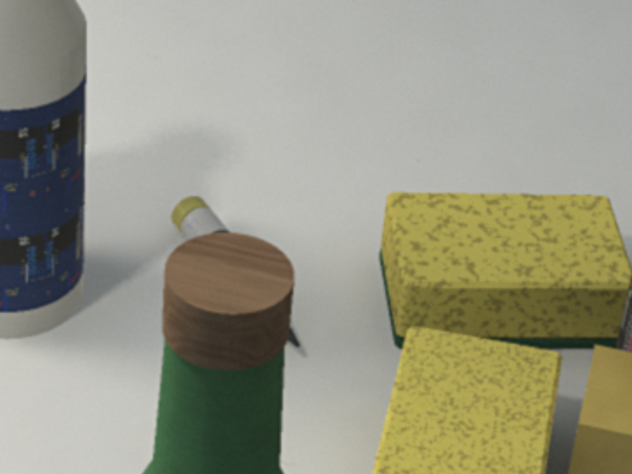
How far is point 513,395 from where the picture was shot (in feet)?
2.802

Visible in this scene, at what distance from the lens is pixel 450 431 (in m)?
0.834

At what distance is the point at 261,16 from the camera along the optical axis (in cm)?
114.3

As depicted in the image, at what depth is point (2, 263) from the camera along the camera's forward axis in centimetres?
89.3

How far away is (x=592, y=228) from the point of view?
95.2 centimetres

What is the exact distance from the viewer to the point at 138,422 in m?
0.883

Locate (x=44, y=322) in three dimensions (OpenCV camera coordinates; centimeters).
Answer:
(-11.8, 3.7, 92.0)

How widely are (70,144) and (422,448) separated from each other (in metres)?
0.194

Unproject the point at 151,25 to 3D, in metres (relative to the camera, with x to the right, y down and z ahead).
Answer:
(-0.087, -0.113, 1.127)

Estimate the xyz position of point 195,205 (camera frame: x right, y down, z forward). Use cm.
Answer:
(-5.6, -1.4, 97.5)

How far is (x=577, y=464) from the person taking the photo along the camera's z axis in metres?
0.841

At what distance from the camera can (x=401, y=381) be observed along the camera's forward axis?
0.856 m

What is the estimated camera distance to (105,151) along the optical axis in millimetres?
1033
